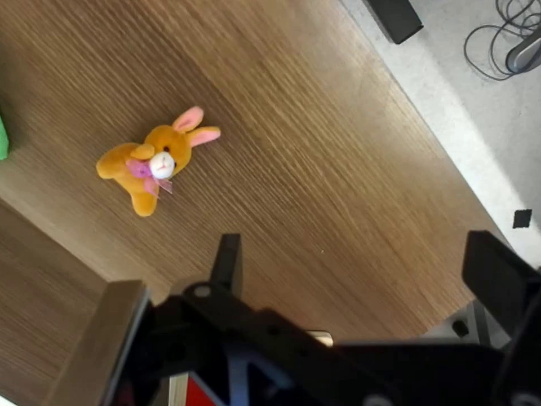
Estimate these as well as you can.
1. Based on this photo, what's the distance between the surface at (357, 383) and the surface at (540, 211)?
about 52.0 in
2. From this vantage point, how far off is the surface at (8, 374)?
about 15.2 in
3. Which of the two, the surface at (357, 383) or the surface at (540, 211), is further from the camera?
the surface at (540, 211)
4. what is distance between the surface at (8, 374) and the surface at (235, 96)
about 12.9 in
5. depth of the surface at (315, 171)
about 13.3 in
